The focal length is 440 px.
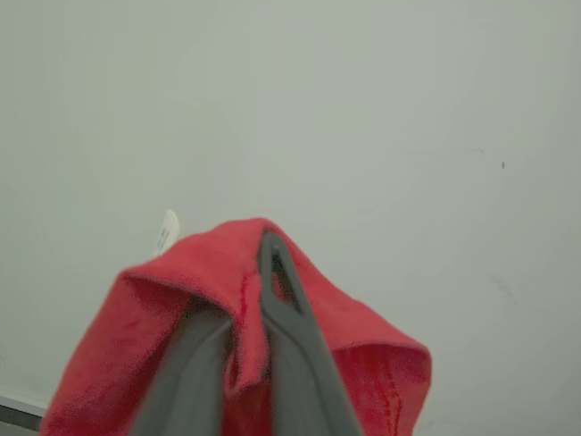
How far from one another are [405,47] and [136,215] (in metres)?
0.48

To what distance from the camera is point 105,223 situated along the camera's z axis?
2.386 ft

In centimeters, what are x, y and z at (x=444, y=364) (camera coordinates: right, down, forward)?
(22.1, 21.3, 65.0)

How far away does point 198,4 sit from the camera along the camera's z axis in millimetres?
616

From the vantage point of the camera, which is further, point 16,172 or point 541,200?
point 16,172

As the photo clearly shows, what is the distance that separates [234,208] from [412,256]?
27.1 cm

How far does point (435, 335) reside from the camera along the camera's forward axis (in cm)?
64.3

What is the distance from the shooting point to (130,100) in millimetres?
672

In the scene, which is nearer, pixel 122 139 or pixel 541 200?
pixel 541 200

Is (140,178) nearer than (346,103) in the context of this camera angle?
No

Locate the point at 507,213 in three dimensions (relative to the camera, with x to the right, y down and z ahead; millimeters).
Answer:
(282, -5, 590)

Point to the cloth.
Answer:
(250, 347)

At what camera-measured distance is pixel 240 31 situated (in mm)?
613

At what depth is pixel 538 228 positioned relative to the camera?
0.58 metres

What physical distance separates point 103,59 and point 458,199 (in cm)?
57.1

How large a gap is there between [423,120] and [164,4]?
0.41 m

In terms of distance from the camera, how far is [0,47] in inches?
27.58

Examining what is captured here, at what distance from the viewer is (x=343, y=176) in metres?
0.63
